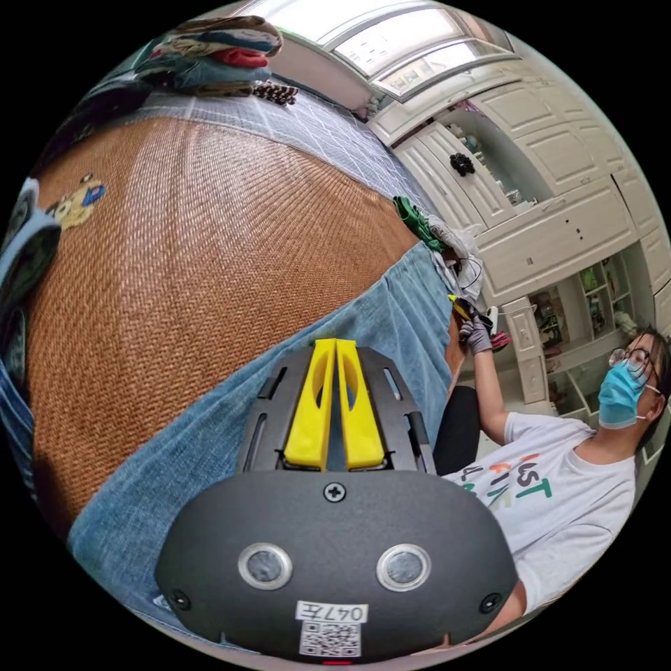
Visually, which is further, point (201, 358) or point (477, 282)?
point (477, 282)

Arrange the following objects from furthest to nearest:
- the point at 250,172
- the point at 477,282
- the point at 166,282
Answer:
the point at 477,282 → the point at 250,172 → the point at 166,282

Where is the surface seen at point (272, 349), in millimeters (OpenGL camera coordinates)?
(-77, -9, -224)

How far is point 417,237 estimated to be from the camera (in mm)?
988

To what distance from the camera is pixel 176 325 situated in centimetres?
15.9

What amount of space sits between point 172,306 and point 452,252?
69.10 inches

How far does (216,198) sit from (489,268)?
7.617ft

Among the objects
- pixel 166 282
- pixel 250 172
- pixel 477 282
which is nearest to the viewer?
pixel 166 282

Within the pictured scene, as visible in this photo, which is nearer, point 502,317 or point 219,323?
point 219,323

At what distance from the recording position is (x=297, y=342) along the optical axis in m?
0.24

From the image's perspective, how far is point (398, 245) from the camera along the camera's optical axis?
66.7cm

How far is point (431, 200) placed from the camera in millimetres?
1757

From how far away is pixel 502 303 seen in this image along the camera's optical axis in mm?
1616

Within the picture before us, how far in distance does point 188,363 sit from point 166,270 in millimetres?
109

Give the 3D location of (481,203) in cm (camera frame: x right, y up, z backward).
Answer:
(152.7, 145.1, -143.4)

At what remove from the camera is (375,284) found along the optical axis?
1.422 feet

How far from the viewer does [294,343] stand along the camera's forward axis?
24.2 centimetres

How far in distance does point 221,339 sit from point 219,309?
35 mm

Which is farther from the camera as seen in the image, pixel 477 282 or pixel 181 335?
pixel 477 282

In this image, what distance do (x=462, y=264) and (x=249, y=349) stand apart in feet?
6.02

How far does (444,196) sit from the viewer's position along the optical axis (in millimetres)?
1656

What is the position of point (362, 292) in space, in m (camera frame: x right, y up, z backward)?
(0.051, 0.099, -0.394)

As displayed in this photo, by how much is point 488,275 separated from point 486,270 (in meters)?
0.05
